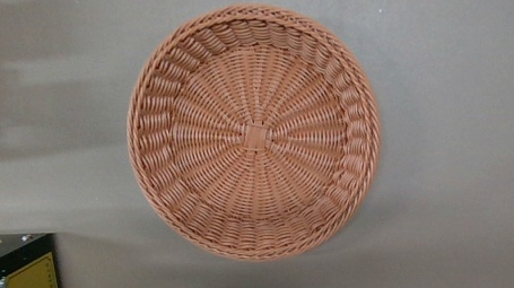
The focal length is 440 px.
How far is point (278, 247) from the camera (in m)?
0.537
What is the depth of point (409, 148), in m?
0.561
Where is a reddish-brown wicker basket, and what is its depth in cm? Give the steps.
Pixel: (255, 125)
Edge pixels: (163, 42), (344, 222)
Apparent span = √((344 − 163)² + (222 − 42)²) = 255 px
True span ≈ 29.0 cm
Depth = focal length × true span ÷ apparent span = 440 × 29.0 ÷ 255 = 50.0 cm
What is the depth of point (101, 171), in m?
0.569
